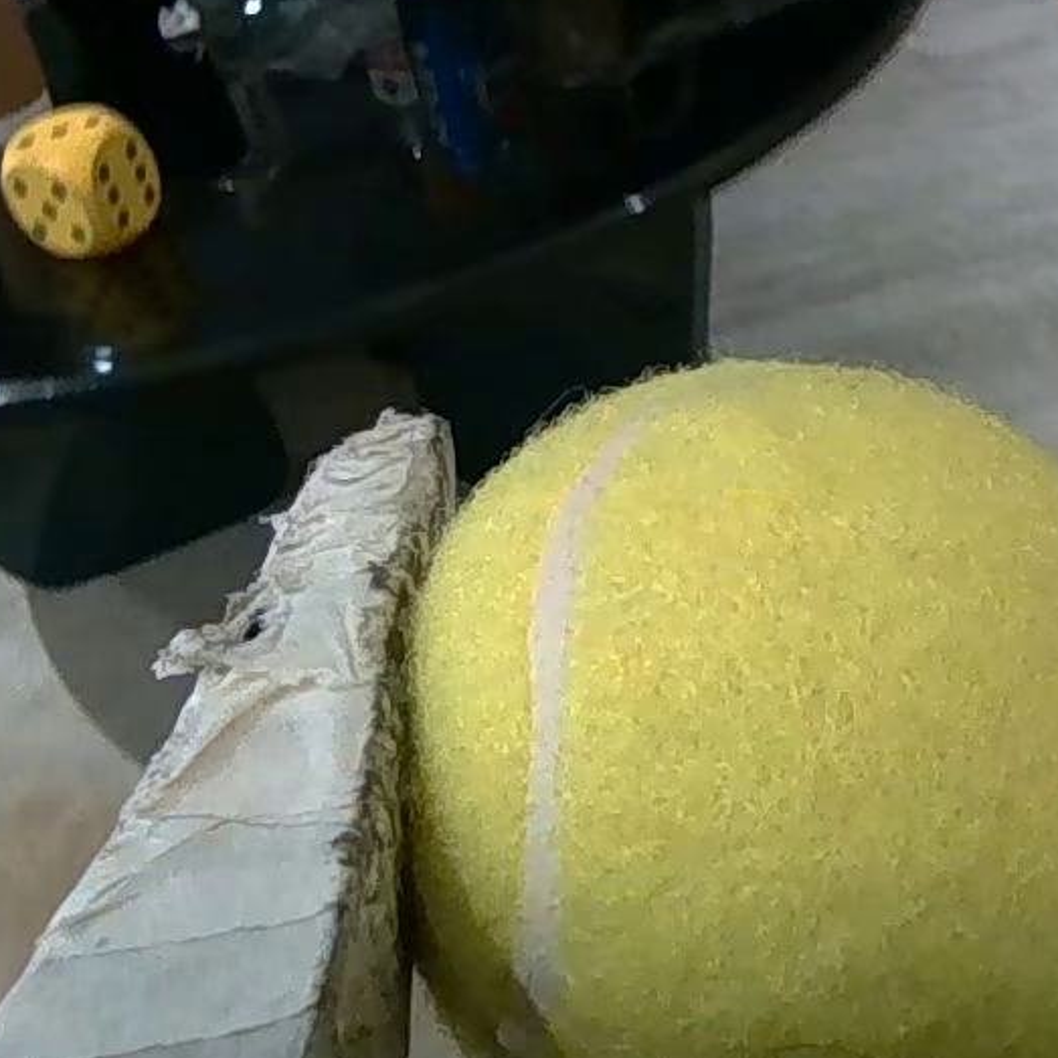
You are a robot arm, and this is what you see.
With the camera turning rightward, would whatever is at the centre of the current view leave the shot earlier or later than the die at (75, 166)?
later
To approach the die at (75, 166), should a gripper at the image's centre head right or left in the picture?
left
